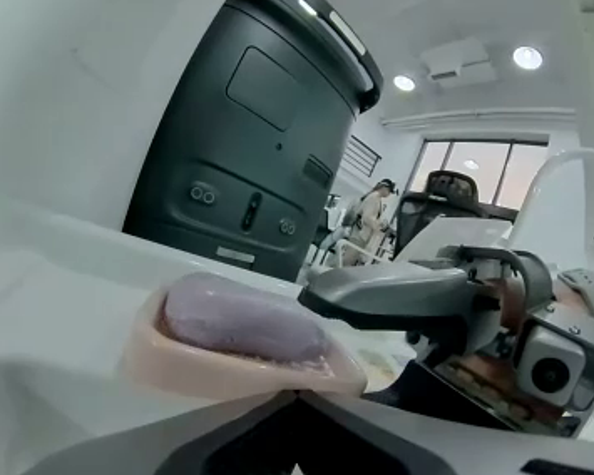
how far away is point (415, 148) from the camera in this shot It's 678.3 centimeters away.
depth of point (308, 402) It's 8.6 centimeters away.
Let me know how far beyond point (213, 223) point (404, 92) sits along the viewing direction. I'd say 534.4 centimeters.
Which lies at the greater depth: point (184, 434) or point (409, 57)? Point (409, 57) is further.
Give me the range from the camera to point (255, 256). About 59.0 centimeters from the camera.
